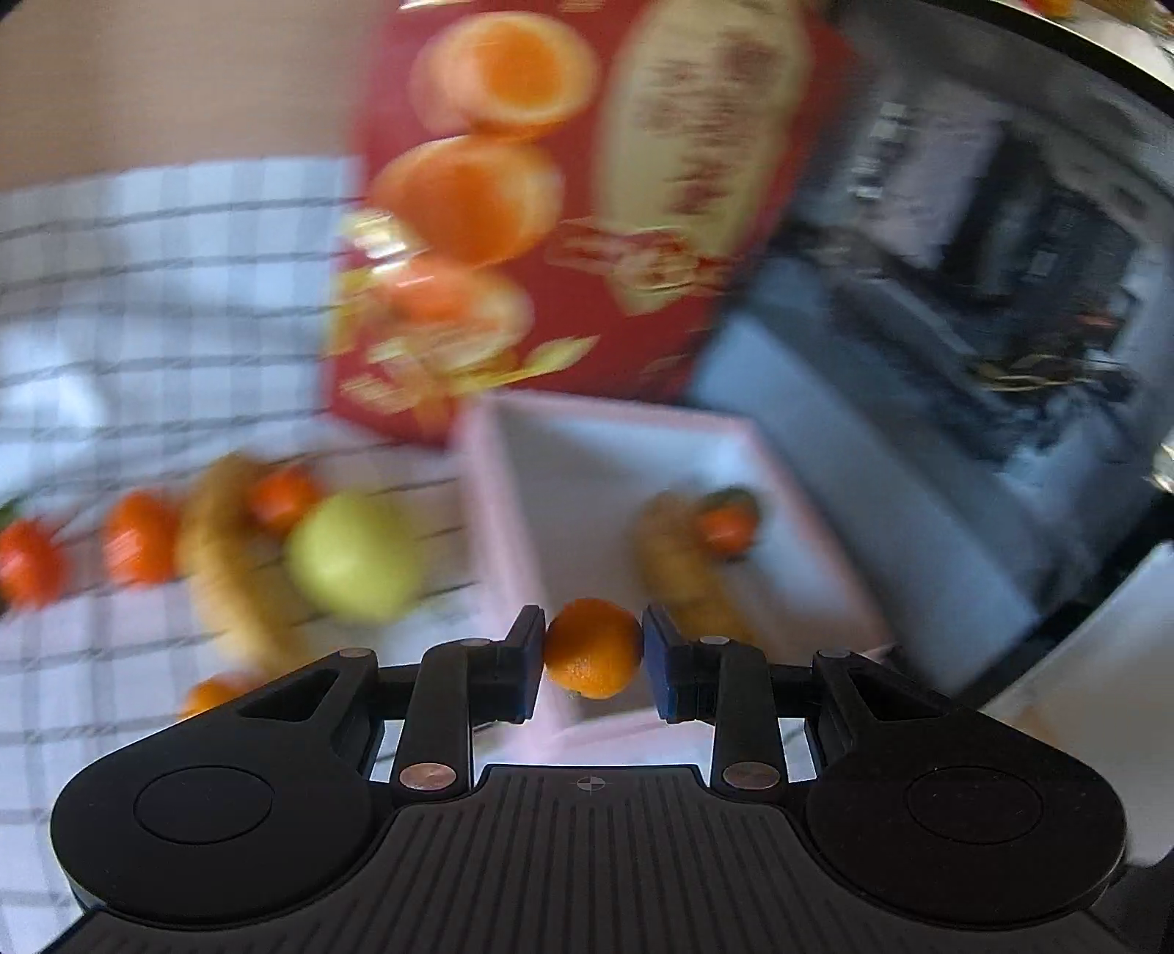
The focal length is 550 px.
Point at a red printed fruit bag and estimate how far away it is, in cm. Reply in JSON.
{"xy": [572, 170], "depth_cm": 24.7}
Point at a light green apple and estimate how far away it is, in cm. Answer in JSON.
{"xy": [356, 561], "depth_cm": 22.2}
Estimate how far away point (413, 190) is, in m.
0.241
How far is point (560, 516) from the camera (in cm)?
33.9
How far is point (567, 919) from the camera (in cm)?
4.0
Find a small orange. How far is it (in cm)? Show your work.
Location: (593, 647)
Edges: (574, 691), (612, 604)
Size in pixels = sqrt((612 - 574)**2 + (691 - 604)**2) = 95 px
Physical size ~ 2.5 cm
Distance from the camera = focal length * physical size / size in pixels = 550 * 2.5 / 95 = 14.5 cm
